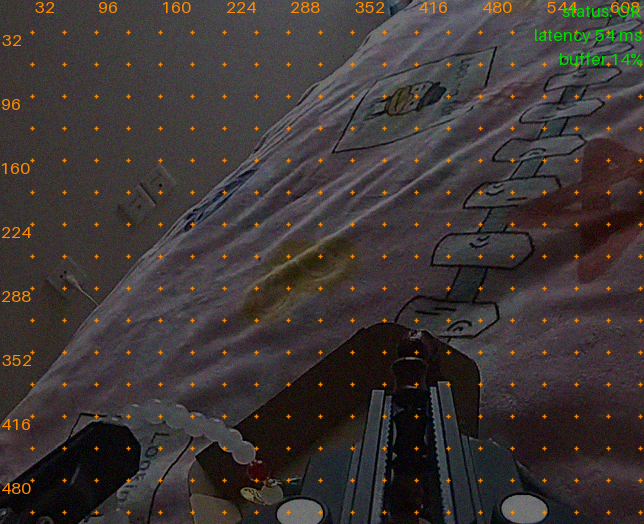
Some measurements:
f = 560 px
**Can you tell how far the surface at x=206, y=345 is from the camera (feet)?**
1.7 ft.

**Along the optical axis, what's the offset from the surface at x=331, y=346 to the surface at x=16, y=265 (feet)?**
3.1 ft.

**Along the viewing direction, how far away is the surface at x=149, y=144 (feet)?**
5.1 ft.

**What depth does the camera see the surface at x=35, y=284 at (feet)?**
4.6 ft.

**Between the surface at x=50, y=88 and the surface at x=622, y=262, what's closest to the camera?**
The surface at x=622, y=262.

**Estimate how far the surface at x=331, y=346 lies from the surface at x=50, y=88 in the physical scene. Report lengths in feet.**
4.3 ft.

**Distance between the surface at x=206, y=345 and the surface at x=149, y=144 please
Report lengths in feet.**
3.9 ft.

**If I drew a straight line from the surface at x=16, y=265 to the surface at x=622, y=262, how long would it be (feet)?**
4.8 ft.

